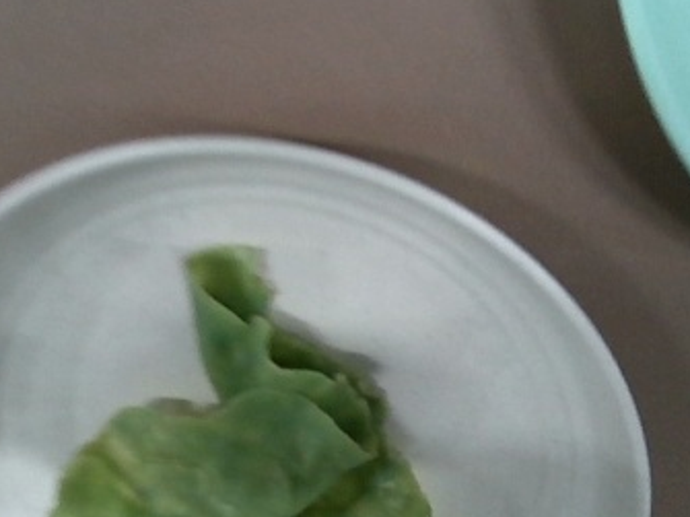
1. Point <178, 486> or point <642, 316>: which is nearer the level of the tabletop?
Point <642, 316>
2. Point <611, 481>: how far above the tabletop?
Around 0.017 m
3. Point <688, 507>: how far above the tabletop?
Around 0.000 m
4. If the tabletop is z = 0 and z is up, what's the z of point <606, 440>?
Around 0.016 m
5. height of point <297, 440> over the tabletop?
Around 0.025 m
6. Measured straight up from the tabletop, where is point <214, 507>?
Around 0.030 m
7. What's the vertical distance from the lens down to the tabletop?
Around 0.173 m
